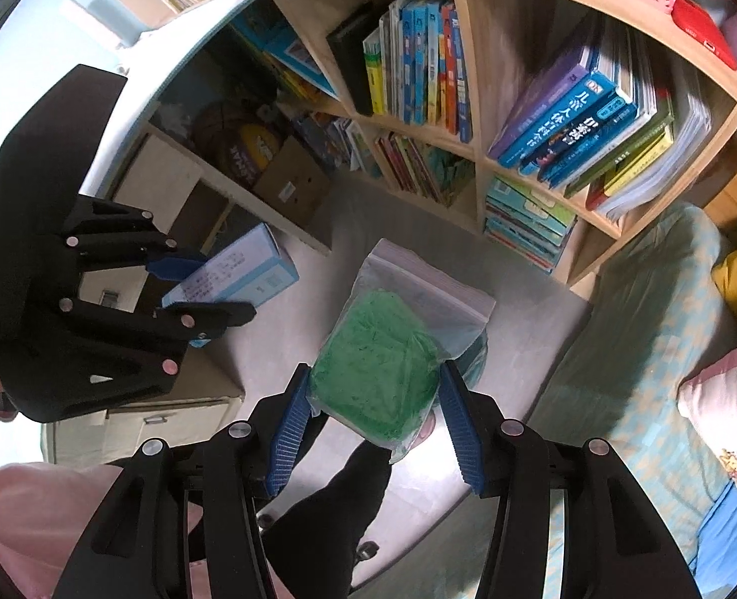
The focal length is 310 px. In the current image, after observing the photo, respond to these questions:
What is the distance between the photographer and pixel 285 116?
0.731m

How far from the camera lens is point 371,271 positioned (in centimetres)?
13.2

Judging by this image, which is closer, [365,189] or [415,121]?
[415,121]

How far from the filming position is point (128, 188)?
30.6 centimetres

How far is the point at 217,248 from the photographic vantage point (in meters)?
1.088

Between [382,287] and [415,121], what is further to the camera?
[415,121]

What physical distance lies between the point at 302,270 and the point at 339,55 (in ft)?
2.197

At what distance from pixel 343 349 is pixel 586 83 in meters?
0.342

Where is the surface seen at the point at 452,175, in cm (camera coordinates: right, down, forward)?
(22.5, -33.3, 76.3)

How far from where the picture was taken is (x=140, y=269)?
15.44 inches

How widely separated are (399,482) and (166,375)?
83.9 centimetres

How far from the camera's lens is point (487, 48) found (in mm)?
259

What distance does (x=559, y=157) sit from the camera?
0.336 metres

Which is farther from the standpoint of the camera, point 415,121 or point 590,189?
point 415,121

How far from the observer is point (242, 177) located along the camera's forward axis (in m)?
0.701

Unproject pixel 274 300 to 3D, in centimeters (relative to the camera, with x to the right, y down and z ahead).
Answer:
(-30.6, 0.2, 97.4)

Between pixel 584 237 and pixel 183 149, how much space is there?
3.050 feet

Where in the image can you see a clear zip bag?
[402,339]

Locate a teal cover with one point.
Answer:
(637,349)
